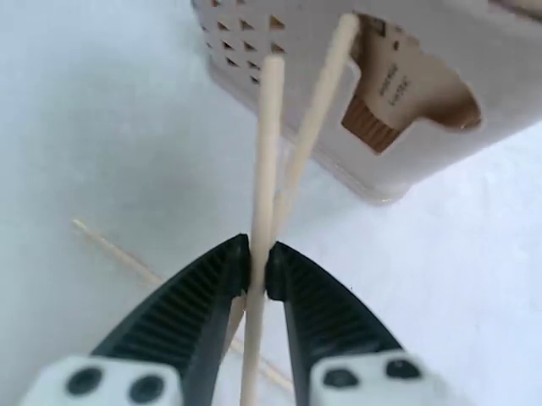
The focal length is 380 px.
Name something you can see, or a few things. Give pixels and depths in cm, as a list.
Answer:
- basket (245, 51): 17.7 cm
- desk (102, 127): 23.9 cm
- loose chopstick (114, 249): 22.4 cm
- paper cup (407, 93): 12.6 cm

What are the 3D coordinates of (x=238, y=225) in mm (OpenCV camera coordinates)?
(-17, 16, 225)

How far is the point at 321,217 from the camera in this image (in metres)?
0.22

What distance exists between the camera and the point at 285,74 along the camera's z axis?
0.552ft

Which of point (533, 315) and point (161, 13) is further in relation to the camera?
point (161, 13)

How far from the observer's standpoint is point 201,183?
0.23 metres

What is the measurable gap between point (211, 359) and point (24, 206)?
0.623 feet

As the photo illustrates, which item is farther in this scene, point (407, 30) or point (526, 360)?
point (526, 360)

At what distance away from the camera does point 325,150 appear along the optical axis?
217 millimetres

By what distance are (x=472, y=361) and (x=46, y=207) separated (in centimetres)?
25.7

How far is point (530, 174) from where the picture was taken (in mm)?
225

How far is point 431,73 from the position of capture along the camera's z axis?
0.11m

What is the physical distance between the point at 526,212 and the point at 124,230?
0.23 meters

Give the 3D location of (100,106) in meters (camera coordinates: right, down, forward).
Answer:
(-0.104, -0.057, 0.241)

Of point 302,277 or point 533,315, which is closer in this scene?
point 302,277

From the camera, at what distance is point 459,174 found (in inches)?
8.91

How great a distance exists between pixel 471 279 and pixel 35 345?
248mm

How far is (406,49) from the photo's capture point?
109 mm
